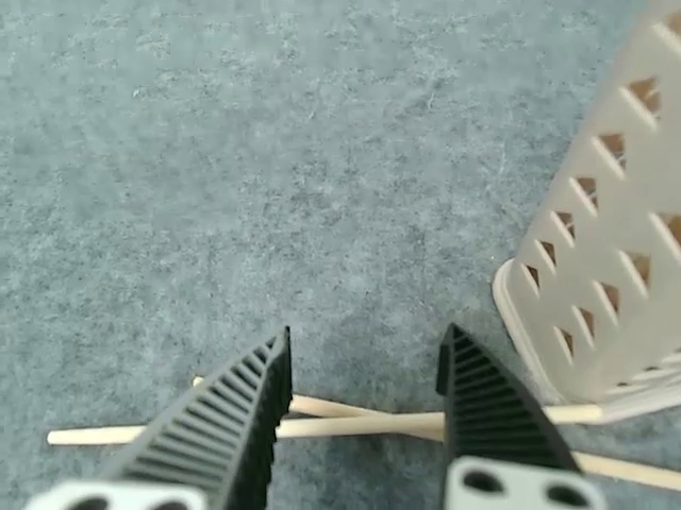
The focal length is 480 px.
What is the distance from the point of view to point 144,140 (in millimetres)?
219

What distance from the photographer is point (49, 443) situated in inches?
6.57

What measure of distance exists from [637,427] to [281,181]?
0.530ft

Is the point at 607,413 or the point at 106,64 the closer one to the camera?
the point at 607,413

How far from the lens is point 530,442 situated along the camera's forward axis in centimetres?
8.5

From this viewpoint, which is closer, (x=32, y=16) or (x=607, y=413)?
(x=607, y=413)

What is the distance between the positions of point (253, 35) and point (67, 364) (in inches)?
6.97

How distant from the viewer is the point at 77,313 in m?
0.18

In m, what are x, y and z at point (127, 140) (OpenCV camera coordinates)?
(-0.092, -0.050, 0.218)

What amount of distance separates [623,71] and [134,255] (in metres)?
0.17

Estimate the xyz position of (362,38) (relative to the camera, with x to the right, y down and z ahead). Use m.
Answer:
(0.016, -0.110, 0.250)

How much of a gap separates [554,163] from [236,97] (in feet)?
0.49

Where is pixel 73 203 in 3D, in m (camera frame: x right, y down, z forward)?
(-0.108, -0.020, 0.204)

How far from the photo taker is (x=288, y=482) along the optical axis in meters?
0.16

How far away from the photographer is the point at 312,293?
0.19 m

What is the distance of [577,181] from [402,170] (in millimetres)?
96

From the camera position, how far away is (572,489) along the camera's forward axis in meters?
0.07

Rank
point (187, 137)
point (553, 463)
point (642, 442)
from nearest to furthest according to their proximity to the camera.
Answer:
point (553, 463)
point (642, 442)
point (187, 137)

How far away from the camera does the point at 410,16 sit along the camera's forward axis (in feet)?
0.84

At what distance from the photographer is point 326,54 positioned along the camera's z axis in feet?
0.80

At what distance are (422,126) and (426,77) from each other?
0.102ft

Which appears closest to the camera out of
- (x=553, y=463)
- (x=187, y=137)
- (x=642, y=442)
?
(x=553, y=463)

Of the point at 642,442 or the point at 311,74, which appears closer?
the point at 642,442
